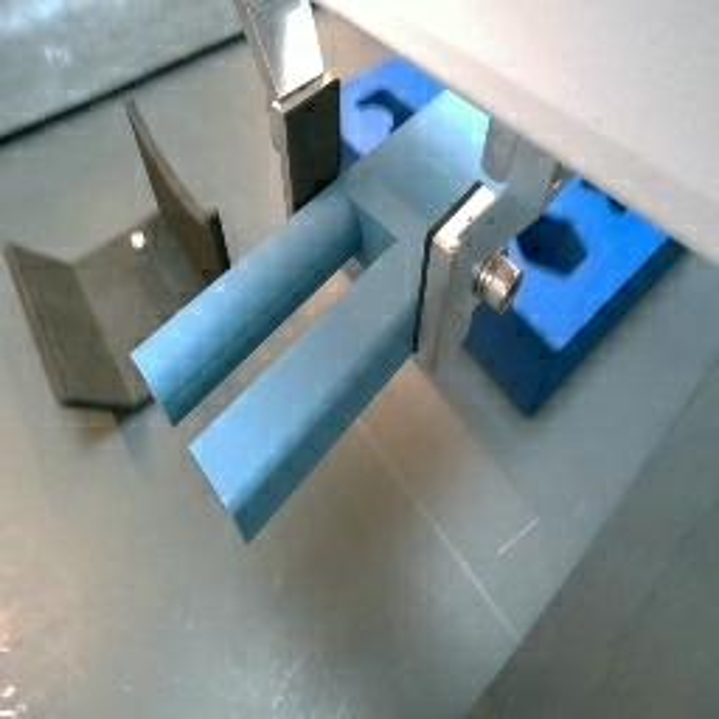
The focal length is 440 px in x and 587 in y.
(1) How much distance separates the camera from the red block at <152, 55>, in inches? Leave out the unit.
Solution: Not visible
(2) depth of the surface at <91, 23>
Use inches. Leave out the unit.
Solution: 16.6
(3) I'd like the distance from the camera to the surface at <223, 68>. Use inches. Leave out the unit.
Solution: 18.1
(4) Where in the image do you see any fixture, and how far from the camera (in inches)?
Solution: <119, 268>, 12.4 in
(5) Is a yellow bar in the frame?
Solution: No
